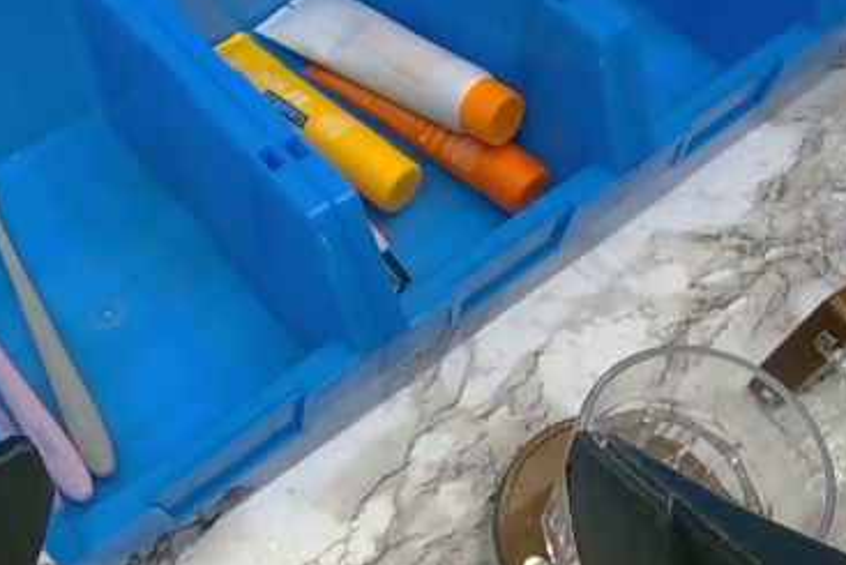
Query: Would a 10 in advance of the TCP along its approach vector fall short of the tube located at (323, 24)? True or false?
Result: true
